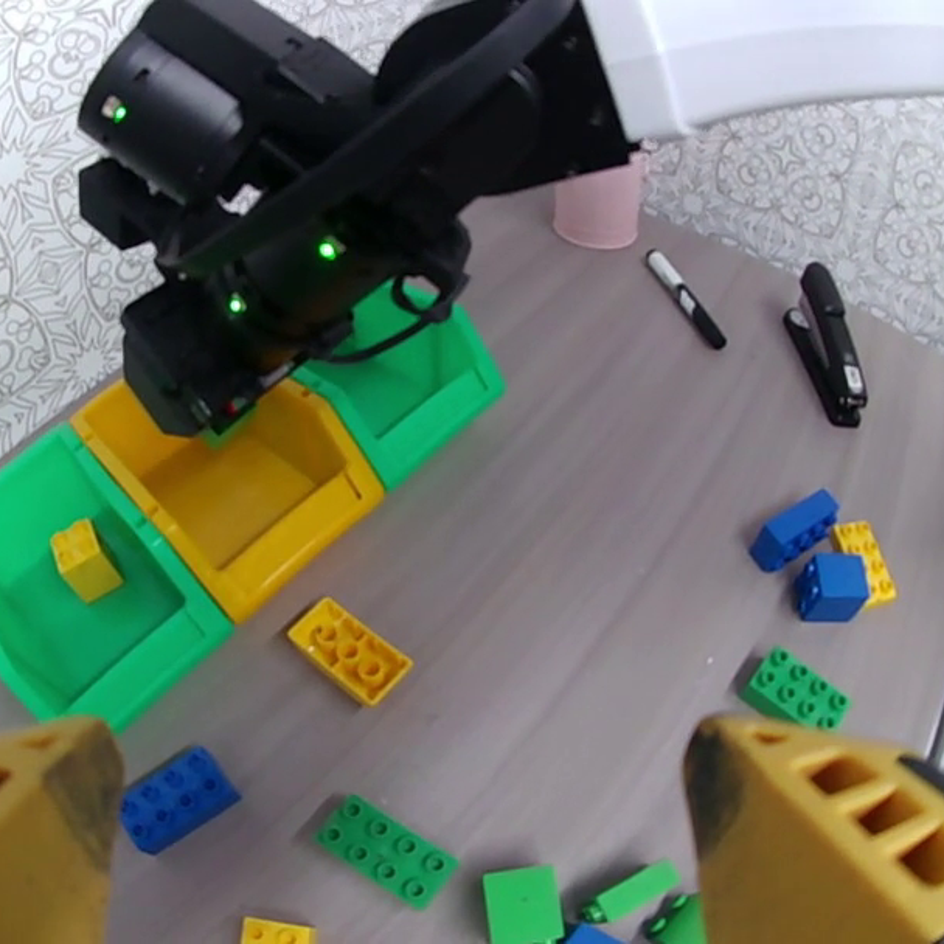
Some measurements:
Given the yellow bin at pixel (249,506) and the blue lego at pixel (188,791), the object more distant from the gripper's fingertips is the yellow bin.
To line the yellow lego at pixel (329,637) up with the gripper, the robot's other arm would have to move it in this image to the right.
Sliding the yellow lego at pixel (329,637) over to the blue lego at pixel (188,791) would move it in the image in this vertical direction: down.
